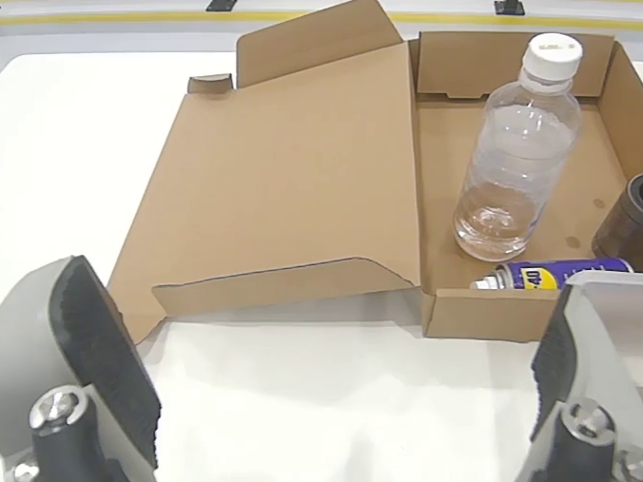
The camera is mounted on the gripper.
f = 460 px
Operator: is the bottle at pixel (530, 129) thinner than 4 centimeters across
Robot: No
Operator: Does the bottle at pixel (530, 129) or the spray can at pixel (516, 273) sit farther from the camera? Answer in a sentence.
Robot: The farther one is the spray can.
